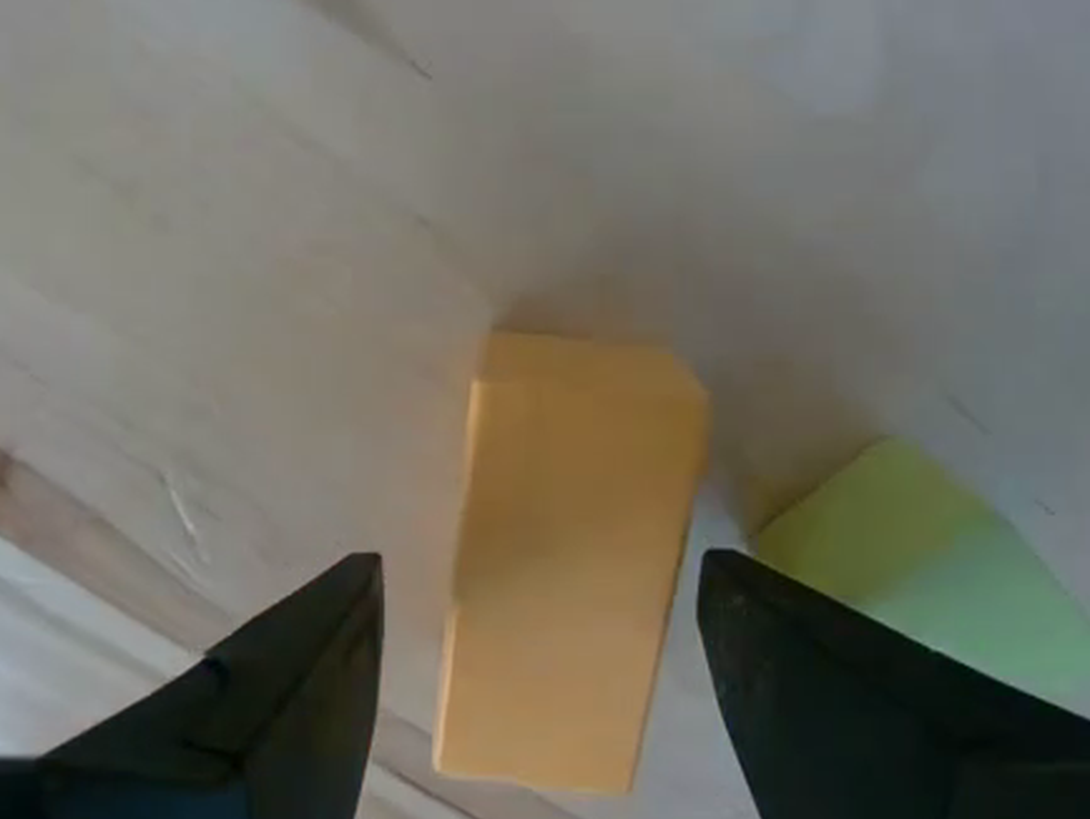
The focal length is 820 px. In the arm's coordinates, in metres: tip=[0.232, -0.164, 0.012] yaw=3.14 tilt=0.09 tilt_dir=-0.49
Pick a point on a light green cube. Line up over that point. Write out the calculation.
Light green cube: pixel (887, 541)
Where the gripper would land: (553, 593)
Offset right in the picture ≈ 0.049 m
Offset up in the picture ≈ 0.003 m
Picture right, in the arm's axes = (cos(yaw), sin(yaw)) = (cos(3.14), sin(3.14)) = (-1.000, 0.002)
Picture up, in the arm's axes = (-sin(yaw), cos(yaw)) = (-0.002, -1.000)
Move = offset right × picture right + offset up × picture up = 0.049 × (-1.000, 0.002) + 0.003 × (-0.002, -1.000) = (-0.049, -0.003) m
New position = tip + move = (0.232, -0.164) + (-0.049, -0.003) = (0.183, -0.167) m
Distance to move = √((-0.049)² + (-0.003)²) = 0.049 m
Lined up before the move (within 0.02 m)? 0.049 ≥ 0.02, so no
